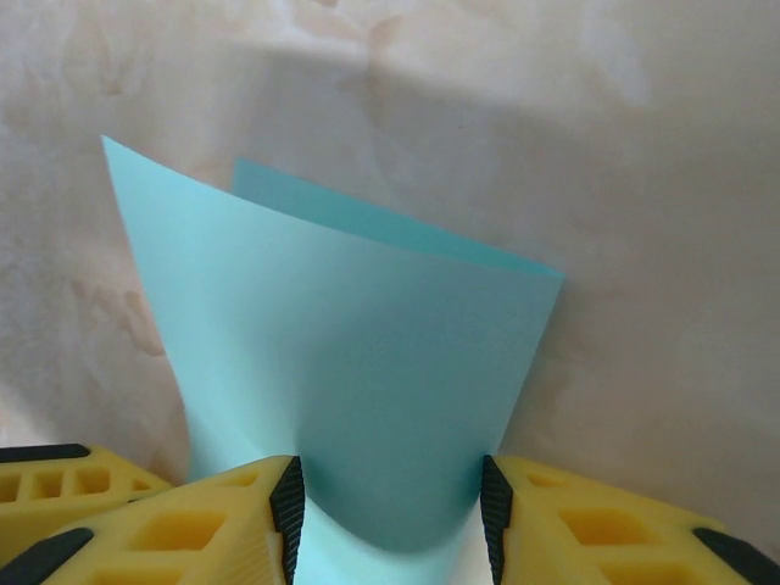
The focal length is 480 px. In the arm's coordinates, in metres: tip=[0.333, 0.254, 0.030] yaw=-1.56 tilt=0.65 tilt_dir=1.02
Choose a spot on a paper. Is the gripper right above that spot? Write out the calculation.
Paper: at (356, 338)
Going straight down, the gripper lands at: (409, 465)
Error right in the picture ≈ -0.011 m
Error up in the picture ≈ 0.026 m
Picture right, in the arm's axes = (cos(yaw), sin(yaw)) = (cos(-1.56), sin(-1.56)) = (0.011, -1.000)
Picture up, in the arm's axes = (-sin(yaw), cos(yaw)) = (1.000, 0.011)
Move = error right × picture right + error up × picture up = -0.011 × (0.011, -1.000) + 0.026 × (1.000, 0.011) = (0.026, 0.011) m
Goal = tip + move = (0.333, 0.254) + (0.026, 0.011) = (0.359, 0.265) m
Length of the move = √(0.026² + 0.011²) = 0.028 m
Lined up (within 0.02 m)? 0.028 ≥ 0.02, so no
